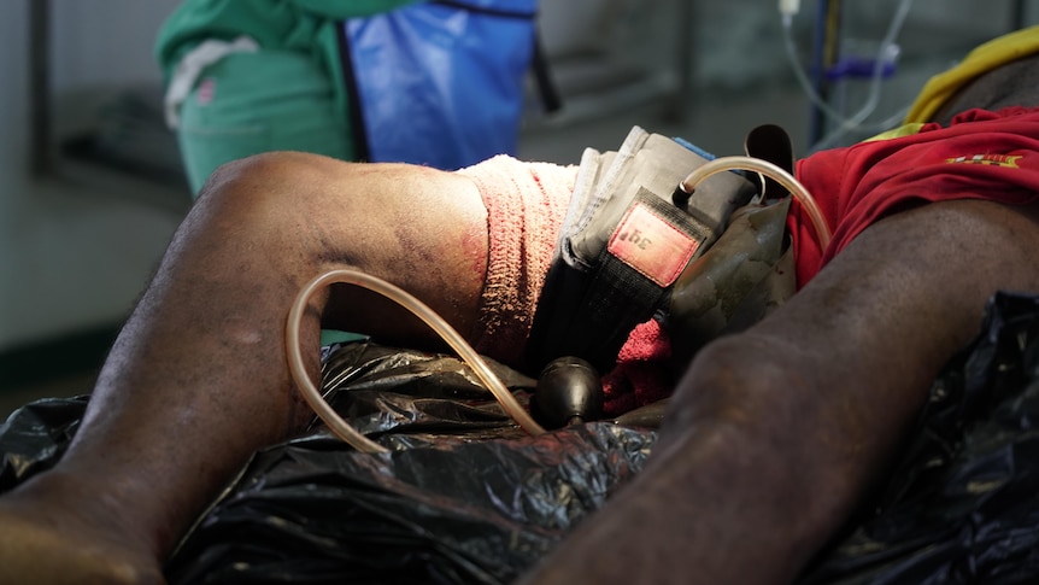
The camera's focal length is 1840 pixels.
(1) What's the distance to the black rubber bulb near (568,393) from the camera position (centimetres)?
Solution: ~130.5 centimetres.
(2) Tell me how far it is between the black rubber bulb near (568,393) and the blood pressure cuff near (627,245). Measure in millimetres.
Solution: ~119 millimetres.
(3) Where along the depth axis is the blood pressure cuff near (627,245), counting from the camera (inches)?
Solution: ~52.7 inches.
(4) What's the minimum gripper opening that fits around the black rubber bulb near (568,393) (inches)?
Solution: ~2.0 inches.
